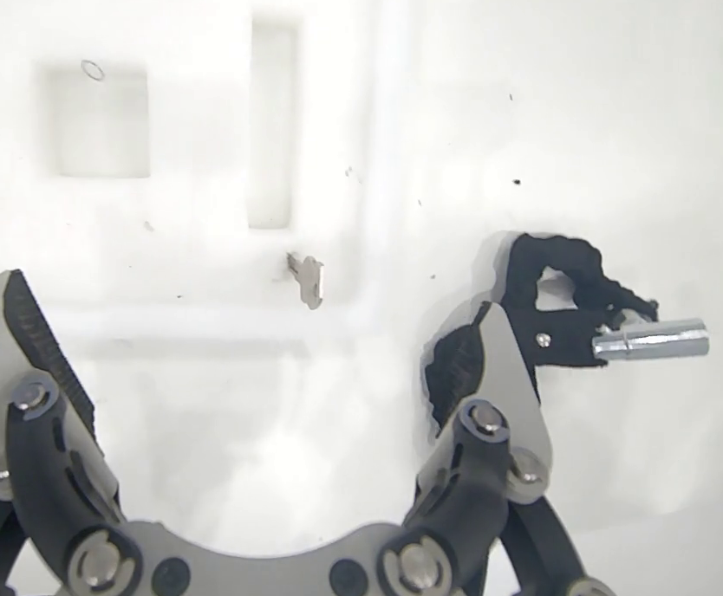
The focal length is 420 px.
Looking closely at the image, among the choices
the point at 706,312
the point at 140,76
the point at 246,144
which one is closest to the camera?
the point at 140,76

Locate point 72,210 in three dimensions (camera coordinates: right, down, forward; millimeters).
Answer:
(-132, -41, 167)

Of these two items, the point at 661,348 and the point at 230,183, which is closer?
the point at 230,183

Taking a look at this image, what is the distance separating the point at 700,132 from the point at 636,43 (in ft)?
0.257

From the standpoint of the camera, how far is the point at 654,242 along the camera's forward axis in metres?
0.319

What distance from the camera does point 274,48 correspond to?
7.92 inches

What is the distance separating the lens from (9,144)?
151 millimetres

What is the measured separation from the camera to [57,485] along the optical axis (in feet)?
0.203

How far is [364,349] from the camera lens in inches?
10.74

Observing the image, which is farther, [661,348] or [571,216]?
[571,216]

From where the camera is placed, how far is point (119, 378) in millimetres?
227

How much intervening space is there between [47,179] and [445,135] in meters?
0.211

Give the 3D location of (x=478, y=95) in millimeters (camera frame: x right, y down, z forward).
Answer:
(65, -114, 248)

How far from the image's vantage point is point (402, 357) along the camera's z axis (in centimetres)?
28.4

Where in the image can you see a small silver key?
(309, 279)

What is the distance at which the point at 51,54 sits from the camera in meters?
0.147

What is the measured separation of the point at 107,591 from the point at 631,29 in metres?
0.353

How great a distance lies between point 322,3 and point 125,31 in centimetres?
10.1
